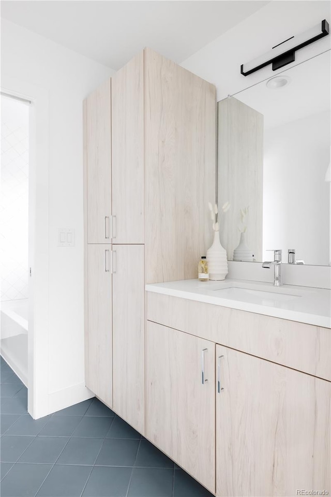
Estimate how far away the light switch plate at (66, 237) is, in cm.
203.3
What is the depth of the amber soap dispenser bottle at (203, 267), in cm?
170.3
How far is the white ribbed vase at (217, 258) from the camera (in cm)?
174.8
